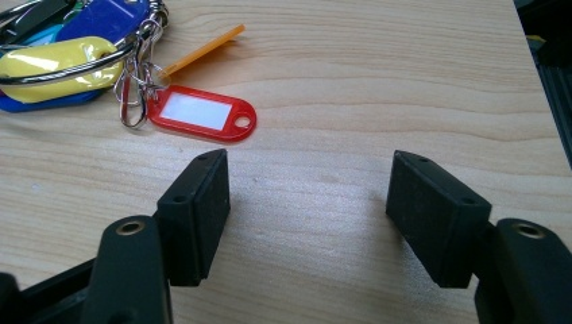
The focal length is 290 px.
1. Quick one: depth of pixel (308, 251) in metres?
roughly 0.103 meters
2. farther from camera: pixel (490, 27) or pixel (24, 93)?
pixel (490, 27)
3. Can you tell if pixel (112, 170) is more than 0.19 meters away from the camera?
no
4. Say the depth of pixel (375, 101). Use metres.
roughly 0.133 meters
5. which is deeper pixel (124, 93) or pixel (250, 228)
pixel (124, 93)
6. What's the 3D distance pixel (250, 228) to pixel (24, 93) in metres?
roughly 0.107 meters
